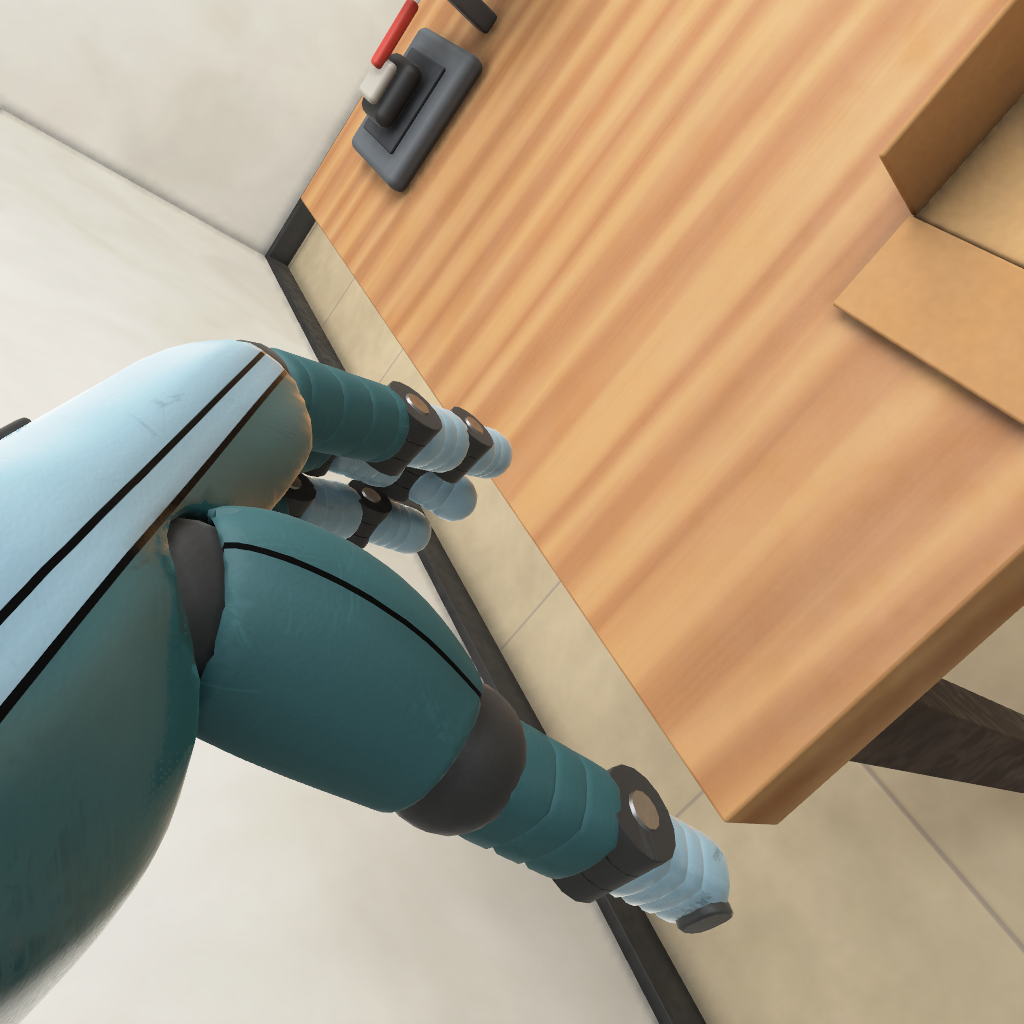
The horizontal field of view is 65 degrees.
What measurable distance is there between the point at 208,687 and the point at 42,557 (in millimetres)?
20

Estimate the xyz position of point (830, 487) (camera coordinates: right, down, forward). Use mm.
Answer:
(143, -11, 357)

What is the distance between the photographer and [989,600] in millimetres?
314

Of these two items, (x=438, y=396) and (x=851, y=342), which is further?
(x=438, y=396)

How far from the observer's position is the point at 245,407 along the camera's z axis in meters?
0.100

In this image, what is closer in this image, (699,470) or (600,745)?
(699,470)

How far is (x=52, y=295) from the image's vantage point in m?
1.683

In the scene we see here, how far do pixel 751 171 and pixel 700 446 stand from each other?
6.38 inches

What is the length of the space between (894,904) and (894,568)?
928 millimetres

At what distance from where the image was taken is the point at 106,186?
2474mm

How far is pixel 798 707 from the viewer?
0.338 m

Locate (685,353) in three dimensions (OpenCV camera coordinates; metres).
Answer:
(0.095, -0.087, 0.437)

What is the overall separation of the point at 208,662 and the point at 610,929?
1316 millimetres

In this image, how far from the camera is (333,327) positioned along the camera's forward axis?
2.626 meters

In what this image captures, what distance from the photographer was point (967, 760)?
550 mm

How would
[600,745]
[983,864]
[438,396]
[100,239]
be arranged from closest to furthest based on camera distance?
[438,396] → [983,864] → [600,745] → [100,239]

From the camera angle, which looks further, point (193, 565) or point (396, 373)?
point (396, 373)

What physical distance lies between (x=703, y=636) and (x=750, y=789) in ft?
0.234

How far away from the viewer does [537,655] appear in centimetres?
159.2

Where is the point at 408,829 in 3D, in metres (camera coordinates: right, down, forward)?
(-0.145, 0.444, 1.112)

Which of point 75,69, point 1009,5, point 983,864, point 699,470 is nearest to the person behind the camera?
point 1009,5

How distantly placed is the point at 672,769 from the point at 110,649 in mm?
1351

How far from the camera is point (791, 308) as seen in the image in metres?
0.398
